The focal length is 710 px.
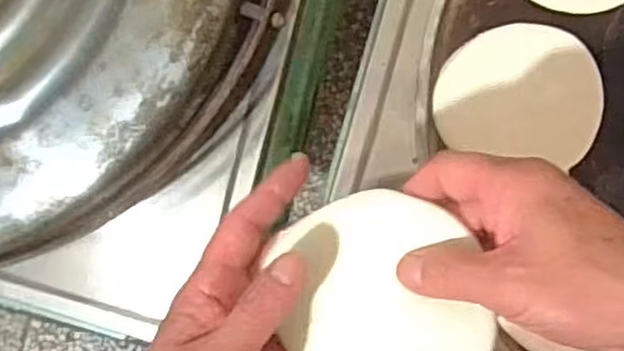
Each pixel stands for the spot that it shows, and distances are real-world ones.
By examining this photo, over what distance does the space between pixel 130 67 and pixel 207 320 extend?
234 millimetres

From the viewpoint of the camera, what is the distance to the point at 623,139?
1.728 feet

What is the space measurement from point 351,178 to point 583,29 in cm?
21.7

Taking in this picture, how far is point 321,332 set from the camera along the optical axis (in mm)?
370

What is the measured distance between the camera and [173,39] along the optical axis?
503mm

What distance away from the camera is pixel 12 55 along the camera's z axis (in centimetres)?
53.1

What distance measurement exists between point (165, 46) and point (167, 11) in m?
0.024

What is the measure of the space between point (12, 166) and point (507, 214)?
1.218 ft

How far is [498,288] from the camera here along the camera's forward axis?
1.007ft

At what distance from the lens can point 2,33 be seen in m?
0.535

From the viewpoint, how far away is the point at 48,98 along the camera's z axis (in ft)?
1.715

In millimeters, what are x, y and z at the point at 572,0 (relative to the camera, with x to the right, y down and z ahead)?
(194, -130, 523)

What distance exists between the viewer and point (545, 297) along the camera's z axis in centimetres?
29.6

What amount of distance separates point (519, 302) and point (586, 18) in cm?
30.4

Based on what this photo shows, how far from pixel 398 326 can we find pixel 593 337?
0.102 meters

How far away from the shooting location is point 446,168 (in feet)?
1.119

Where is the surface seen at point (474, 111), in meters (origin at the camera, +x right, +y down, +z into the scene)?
(0.122, -0.048, 0.528)

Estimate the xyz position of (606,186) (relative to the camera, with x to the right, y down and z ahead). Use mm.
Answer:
(218, 8, 519)
